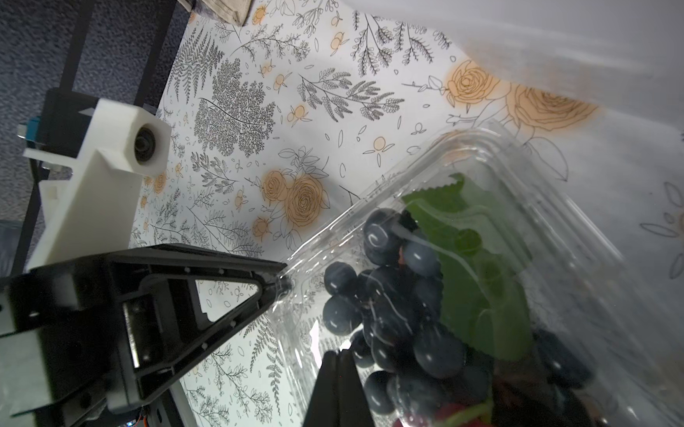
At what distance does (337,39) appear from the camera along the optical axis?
222 mm

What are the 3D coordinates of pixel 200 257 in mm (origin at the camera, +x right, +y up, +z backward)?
(-74, -22, -134)

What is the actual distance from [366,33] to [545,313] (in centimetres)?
20.8

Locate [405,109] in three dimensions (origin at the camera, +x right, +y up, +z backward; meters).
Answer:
(0.043, 0.066, -0.181)

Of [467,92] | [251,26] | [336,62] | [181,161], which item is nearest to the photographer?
[467,92]

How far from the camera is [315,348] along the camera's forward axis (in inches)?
7.68

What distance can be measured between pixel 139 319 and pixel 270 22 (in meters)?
0.283

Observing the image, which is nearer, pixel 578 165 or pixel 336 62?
pixel 578 165

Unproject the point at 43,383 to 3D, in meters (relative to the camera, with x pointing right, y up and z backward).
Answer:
(-0.103, -0.055, -0.086)

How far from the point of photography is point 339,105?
0.212 meters

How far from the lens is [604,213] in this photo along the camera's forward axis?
0.124 m

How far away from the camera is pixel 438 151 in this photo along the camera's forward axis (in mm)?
166

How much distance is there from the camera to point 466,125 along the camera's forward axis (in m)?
0.159

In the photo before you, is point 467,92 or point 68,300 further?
point 467,92

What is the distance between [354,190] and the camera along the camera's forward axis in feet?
0.639

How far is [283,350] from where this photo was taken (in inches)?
8.34

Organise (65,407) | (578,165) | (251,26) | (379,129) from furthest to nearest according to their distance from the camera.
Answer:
(251,26) > (379,129) > (578,165) > (65,407)

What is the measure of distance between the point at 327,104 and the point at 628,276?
0.203 meters

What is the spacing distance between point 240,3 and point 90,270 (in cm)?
31.1

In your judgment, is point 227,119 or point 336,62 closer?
point 336,62

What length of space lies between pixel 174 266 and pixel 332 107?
0.158 m

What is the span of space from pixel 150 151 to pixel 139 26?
0.401 meters

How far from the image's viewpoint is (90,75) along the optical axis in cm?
37.4
